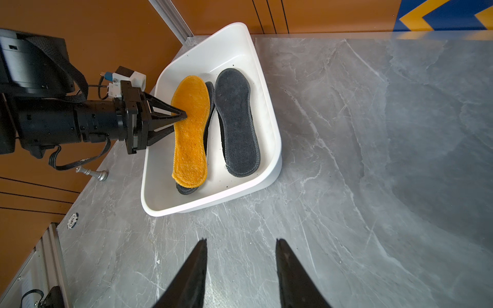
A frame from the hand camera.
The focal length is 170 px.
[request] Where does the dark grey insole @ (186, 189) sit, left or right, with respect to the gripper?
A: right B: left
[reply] B
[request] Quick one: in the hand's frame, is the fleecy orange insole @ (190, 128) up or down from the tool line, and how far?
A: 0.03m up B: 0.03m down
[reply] B
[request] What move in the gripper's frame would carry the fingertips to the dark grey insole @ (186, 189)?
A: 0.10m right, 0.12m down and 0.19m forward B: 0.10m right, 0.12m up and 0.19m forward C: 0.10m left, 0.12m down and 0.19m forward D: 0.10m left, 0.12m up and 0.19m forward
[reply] C
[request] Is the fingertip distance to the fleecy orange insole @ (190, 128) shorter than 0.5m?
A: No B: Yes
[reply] B
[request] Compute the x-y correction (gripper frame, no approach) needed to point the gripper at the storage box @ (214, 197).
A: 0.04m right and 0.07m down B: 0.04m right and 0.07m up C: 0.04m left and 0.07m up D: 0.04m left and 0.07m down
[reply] D
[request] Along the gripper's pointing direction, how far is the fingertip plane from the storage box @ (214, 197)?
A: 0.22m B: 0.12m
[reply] B
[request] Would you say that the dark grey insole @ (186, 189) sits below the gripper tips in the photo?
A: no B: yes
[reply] A
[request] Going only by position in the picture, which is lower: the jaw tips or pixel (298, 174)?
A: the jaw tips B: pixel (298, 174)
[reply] A
